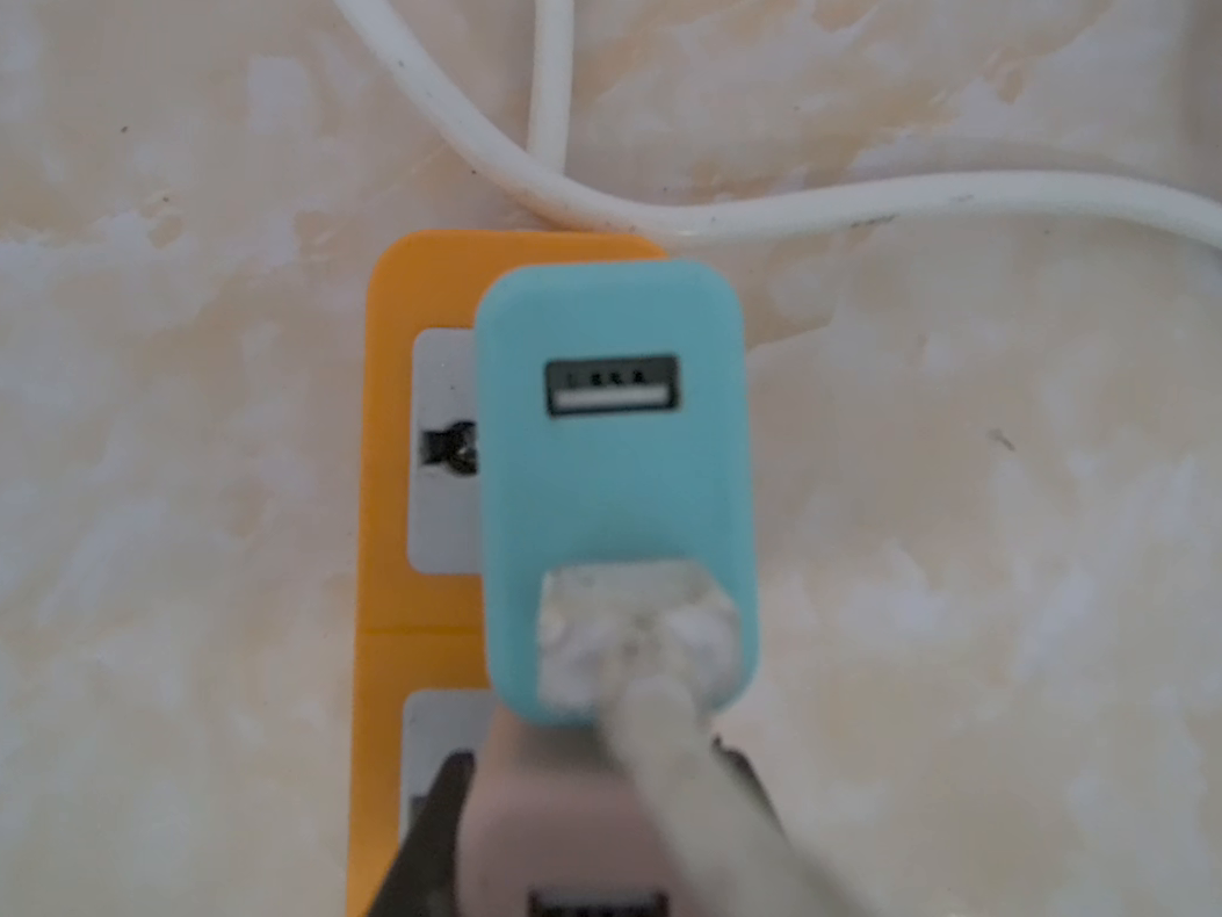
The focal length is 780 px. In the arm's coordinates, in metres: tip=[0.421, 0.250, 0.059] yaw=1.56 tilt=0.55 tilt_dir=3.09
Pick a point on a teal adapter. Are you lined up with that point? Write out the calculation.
Teal adapter: pixel (612, 348)
Going straight down, the gripper lands at: (595, 810)
Gap right in the picture ≈ 0.000 m
Gap up in the picture ≈ 0.050 m
Picture right, in the arm's axes = (cos(yaw), sin(yaw)) = (cos(1.56), sin(1.56)) = (0.011, 1.000)
Picture up, in the arm's axes = (-sin(yaw), cos(yaw)) = (-1.000, 0.011)
Move = gap right * picture right + gap up * picture up = 0.000 * (0.011, 1.000) + 0.050 * (-1.000, 0.011) = (-0.050, 0.001) m
Goal = tip + move = (0.421, 0.250) + (-0.050, 0.001) = (0.371, 0.251) m
Length of the move = sqrt((-0.050)^2 + 0.001^2) = 0.050 m
Lined up (within 0.02 m)? 0.050 >= 0.02, so no
